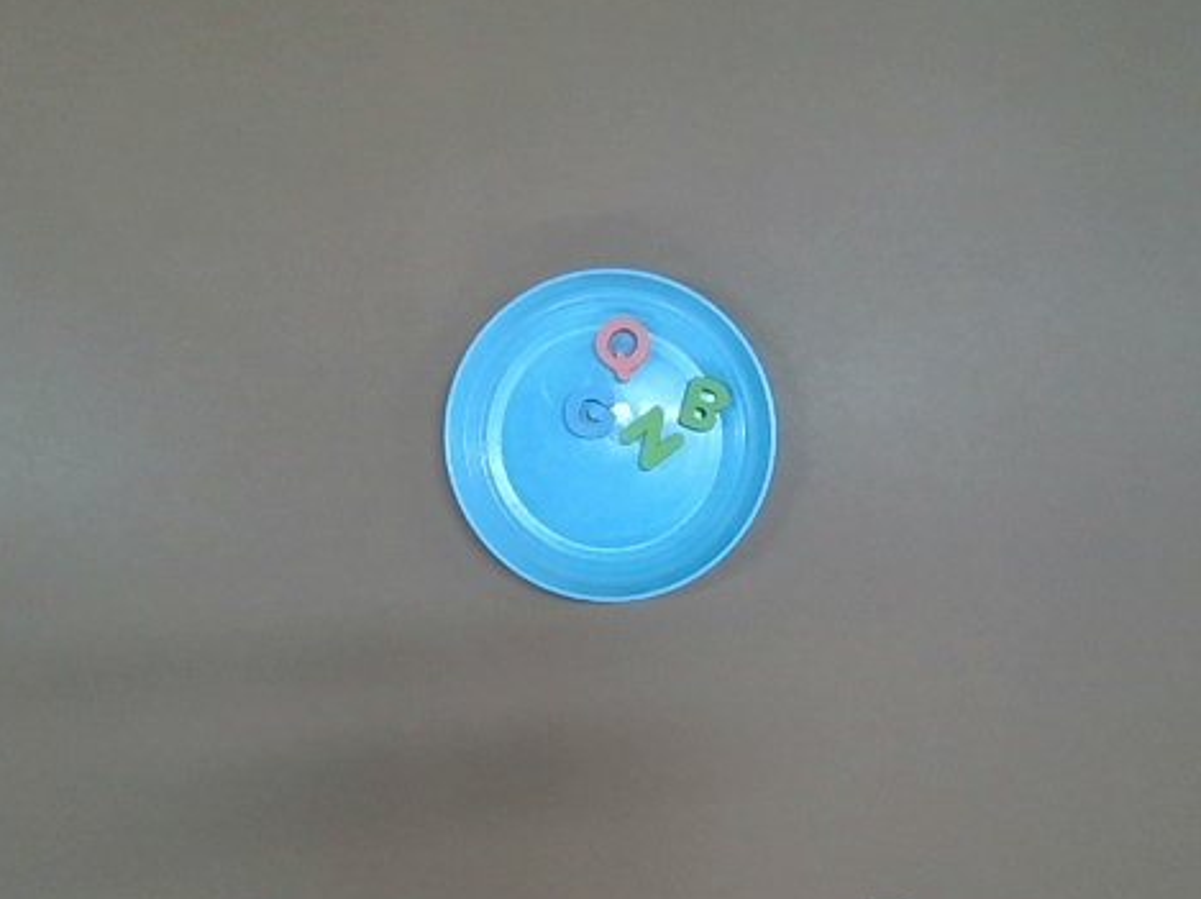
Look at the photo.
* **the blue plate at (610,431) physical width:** 196 millimeters
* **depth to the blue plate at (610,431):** 609 millimeters
